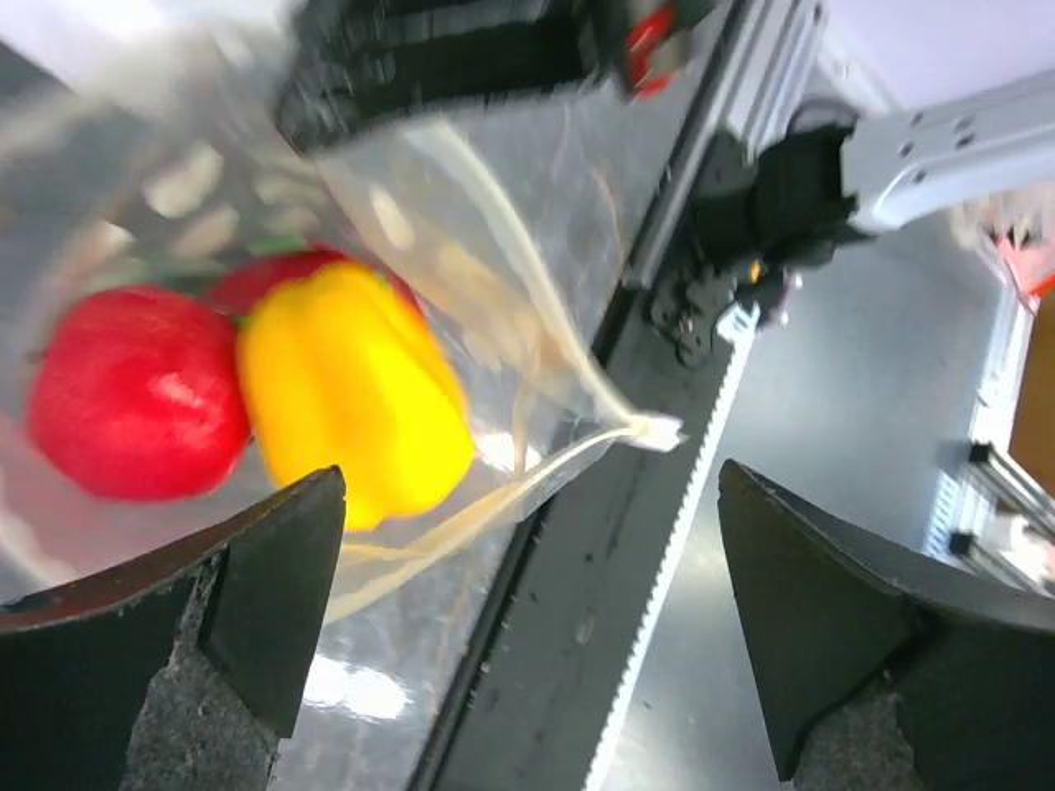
Side to side, the width of the yellow pepper at pixel <350, 386> is about 0.070 meters.
The yellow pepper at pixel <350, 386> sits 0.208 meters from the camera.
